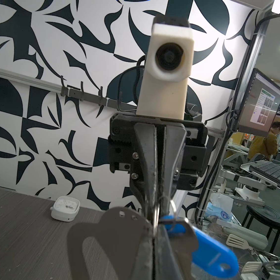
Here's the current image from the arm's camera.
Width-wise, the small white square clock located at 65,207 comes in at 9.5 cm.
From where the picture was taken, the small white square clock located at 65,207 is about 64.1 cm away.
